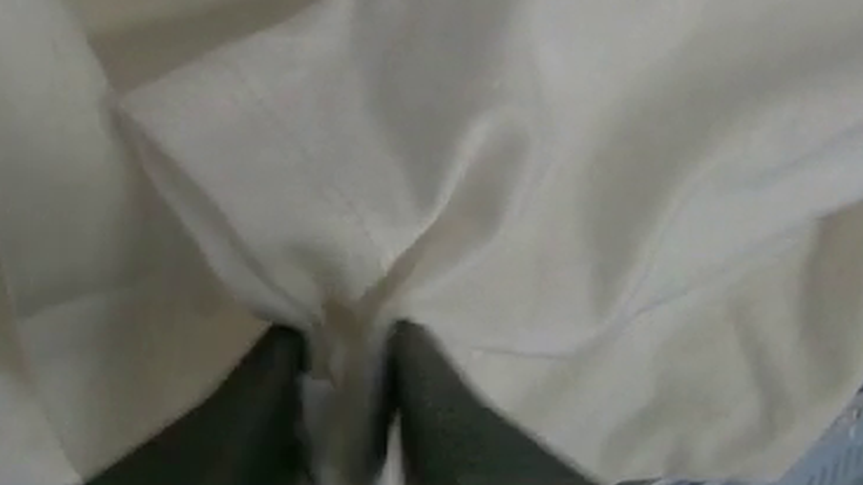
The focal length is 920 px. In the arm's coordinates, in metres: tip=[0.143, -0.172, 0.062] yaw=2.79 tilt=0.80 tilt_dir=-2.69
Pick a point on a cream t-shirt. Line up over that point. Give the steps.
Cream t-shirt: pixel (538, 104)
Spot straight below the gripper: (344, 340)
Gap right in the picture ≈ 0.068 m
Gap up in the picture ≈ 0.026 m
Picture right, in the arm's axes = (cos(yaw), sin(yaw)) = (cos(2.79), sin(2.79)) = (-0.939, 0.344)
Picture up, in the arm's axes = (-sin(yaw), cos(yaw)) = (-0.344, -0.939)
Move = gap right × picture right + gap up × picture up = 0.068 × (-0.939, 0.344) + 0.026 × (-0.344, -0.939) = (-0.073, -0.001) m
Goal = tip + move = (0.143, -0.172) + (-0.073, -0.001) = (0.070, -0.173) m
Distance to move = √((-0.073)² + (-0.001)²) = 0.073 m
Lined up to begin with (within 0.02 m)? 0.073 ≥ 0.02, so no
